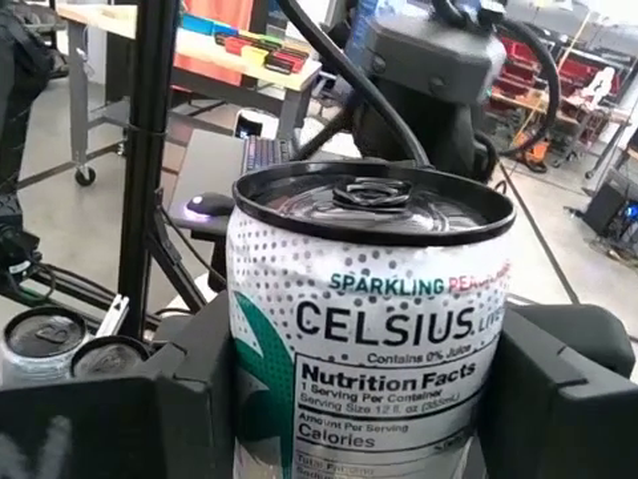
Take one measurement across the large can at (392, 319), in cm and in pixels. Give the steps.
Real span: about 5.1 cm
Endpoints: (231, 319), (501, 319)
Apparent span = 501 - 231 = 270 px
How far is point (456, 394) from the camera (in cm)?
7.9
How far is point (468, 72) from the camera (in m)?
0.211
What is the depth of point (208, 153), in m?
1.266
